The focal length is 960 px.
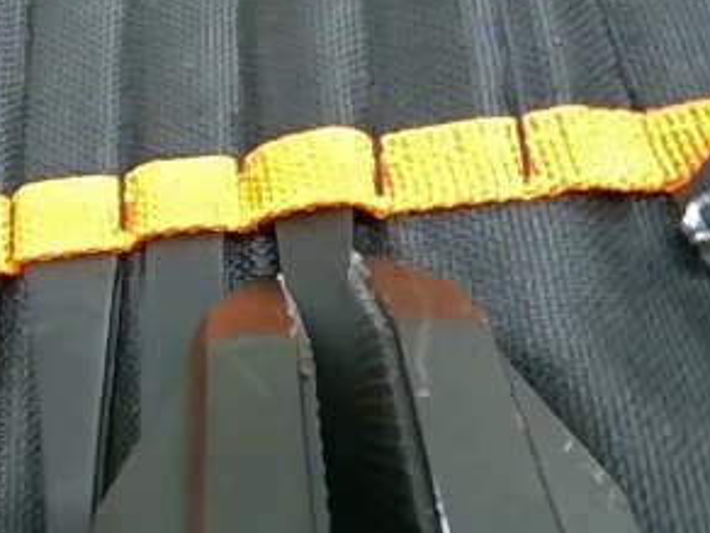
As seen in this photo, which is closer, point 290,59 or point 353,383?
point 353,383

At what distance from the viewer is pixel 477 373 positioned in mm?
74

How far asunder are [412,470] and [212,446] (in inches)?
0.55

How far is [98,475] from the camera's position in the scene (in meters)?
0.093

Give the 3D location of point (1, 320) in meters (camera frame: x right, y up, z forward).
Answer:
(-0.039, -0.006, 0.103)

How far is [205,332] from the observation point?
0.267ft

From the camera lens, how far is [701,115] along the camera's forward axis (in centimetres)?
10.7

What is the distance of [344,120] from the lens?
0.108 meters

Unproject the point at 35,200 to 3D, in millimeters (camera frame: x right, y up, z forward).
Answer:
(-37, 7, 106)

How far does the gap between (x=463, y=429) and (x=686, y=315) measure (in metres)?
0.041

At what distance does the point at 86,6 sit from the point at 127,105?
1.7 centimetres

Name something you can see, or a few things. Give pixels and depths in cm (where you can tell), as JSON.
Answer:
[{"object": "orange band", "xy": [168, 205]}, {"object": "slim black tweezer", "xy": [312, 256], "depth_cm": 10.2}]

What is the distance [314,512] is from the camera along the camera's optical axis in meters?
0.064

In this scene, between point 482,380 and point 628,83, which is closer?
point 482,380

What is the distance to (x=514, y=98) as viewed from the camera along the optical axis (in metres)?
0.108

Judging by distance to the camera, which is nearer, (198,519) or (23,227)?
(198,519)

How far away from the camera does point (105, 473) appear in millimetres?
94
